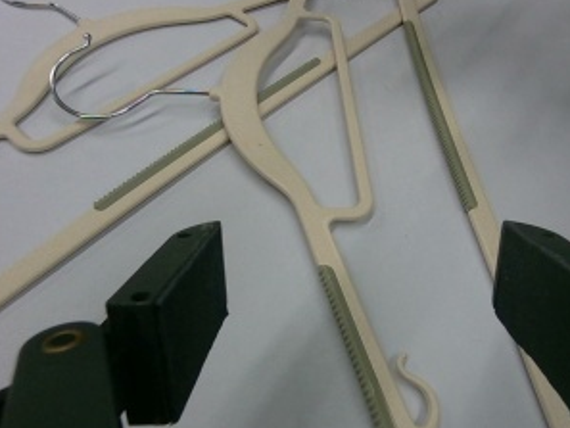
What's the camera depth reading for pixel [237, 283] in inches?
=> Roughly 6.7 inches
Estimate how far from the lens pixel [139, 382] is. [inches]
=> Roughly 2.8 inches
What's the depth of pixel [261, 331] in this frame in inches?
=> Roughly 6.3 inches
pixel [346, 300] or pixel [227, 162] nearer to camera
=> Pixel [346, 300]
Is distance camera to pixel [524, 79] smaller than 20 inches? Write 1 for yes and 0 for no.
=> 1
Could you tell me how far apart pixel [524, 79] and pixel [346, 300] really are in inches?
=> Roughly 7.9 inches
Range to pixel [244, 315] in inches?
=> Roughly 6.4 inches
